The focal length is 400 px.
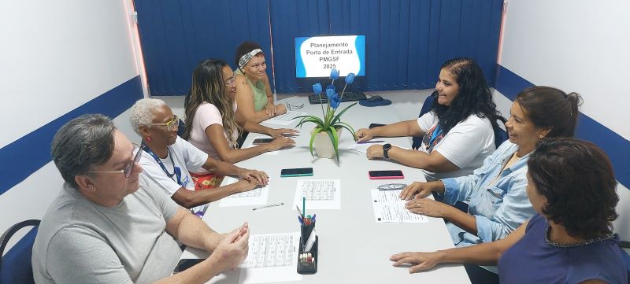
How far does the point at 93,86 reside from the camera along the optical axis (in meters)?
2.92

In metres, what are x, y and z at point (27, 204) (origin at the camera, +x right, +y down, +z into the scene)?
(-1.61, 0.35, 2.23)

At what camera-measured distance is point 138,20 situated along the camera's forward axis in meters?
3.44

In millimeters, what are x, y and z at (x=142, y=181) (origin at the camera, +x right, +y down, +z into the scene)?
(-632, 144, 1457)

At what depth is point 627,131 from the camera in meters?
1.89

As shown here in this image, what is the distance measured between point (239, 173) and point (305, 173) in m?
0.35

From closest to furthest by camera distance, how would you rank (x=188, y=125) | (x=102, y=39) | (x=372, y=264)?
(x=372, y=264), (x=188, y=125), (x=102, y=39)

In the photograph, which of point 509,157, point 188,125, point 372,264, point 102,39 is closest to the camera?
point 372,264

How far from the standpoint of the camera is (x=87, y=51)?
2881 millimetres

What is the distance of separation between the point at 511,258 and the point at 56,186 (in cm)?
258

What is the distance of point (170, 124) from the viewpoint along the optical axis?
1.81 metres

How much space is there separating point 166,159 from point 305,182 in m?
0.68

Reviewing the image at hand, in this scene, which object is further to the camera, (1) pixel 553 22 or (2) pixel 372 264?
(1) pixel 553 22

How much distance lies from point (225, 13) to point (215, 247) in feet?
8.41

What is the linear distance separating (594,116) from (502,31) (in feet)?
5.27

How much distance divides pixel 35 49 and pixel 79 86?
1.46ft

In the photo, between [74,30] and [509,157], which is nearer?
[509,157]

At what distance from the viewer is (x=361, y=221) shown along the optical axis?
1556 millimetres

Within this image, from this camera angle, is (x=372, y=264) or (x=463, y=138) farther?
(x=463, y=138)

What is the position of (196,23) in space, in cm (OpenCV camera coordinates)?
(-102, -102, 344)

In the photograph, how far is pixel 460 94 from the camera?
6.98 ft

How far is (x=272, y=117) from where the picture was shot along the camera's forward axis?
3.04m

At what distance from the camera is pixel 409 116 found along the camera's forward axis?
3.89m
